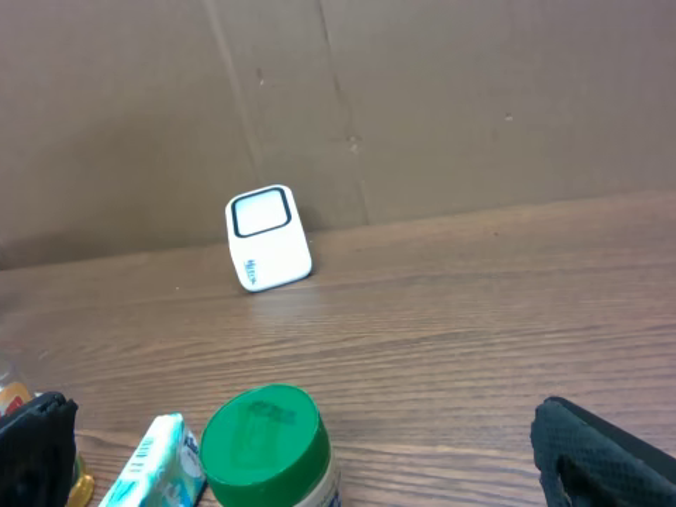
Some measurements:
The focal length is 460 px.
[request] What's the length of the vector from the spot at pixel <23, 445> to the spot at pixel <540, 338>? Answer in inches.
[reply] 14.5
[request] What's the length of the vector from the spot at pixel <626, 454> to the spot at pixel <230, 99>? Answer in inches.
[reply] 24.6
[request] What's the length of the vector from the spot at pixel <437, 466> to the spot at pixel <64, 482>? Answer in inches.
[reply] 9.8
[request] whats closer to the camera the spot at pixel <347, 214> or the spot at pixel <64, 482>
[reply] spot at pixel <64, 482>
